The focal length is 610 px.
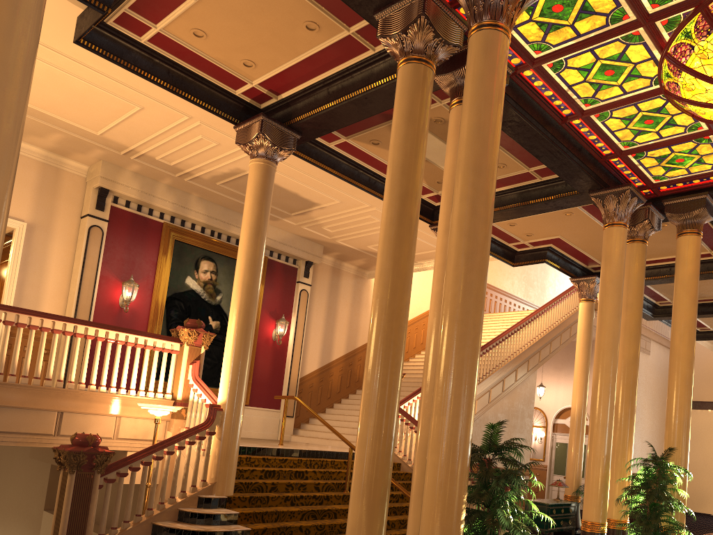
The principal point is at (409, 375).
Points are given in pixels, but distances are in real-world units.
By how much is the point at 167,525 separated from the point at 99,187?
284 inches

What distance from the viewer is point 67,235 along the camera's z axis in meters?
11.1

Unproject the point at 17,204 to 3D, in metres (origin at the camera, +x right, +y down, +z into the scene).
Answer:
(-6.72, -2.95, 10.46)

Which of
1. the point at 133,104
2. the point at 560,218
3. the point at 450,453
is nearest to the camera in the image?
the point at 450,453

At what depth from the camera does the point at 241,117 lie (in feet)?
27.3

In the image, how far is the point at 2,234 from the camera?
8.11 ft

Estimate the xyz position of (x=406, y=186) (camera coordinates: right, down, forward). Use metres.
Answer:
(0.00, -1.71, 5.49)

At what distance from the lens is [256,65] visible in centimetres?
737

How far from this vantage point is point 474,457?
5159 millimetres

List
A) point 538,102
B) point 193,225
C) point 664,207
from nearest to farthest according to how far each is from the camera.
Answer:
point 538,102
point 664,207
point 193,225

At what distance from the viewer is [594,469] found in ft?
28.9

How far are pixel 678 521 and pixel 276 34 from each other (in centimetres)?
788

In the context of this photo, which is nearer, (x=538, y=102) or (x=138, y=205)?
(x=538, y=102)

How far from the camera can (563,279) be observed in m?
25.5

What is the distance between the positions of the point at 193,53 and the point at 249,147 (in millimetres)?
1265

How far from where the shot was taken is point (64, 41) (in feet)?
24.4

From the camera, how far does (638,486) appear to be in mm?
8239

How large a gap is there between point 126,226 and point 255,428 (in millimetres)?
5036

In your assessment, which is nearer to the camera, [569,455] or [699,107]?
[699,107]

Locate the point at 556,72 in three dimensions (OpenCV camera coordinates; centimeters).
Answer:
(170, -347, 695)

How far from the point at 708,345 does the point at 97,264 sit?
20334 mm

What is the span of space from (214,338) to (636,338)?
8.48m

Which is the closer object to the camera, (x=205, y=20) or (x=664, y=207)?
(x=205, y=20)
